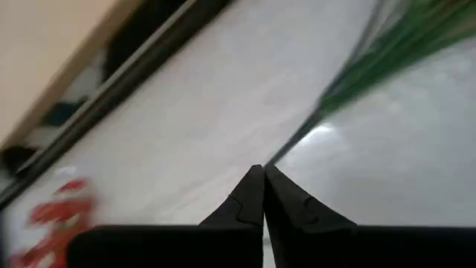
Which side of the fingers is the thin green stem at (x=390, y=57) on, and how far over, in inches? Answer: Right by 4.2 in
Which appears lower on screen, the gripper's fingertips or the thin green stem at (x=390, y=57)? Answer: The gripper's fingertips
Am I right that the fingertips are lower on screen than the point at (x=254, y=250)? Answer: No
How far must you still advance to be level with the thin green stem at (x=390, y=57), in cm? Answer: 10.2 cm
